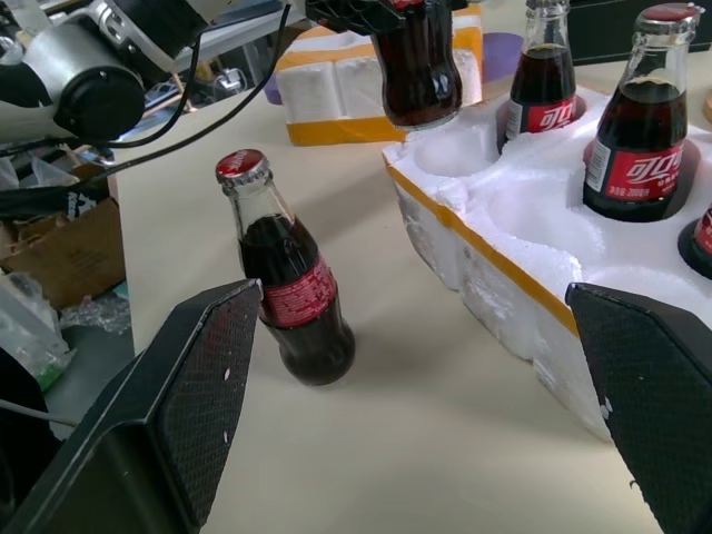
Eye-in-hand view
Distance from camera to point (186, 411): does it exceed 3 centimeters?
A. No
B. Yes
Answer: B
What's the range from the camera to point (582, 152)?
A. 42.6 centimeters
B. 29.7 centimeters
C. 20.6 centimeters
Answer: B
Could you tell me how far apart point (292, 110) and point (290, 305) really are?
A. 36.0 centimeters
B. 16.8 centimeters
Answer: A
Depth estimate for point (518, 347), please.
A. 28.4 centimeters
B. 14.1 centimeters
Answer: A
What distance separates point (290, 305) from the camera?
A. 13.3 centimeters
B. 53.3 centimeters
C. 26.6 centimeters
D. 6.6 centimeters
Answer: C
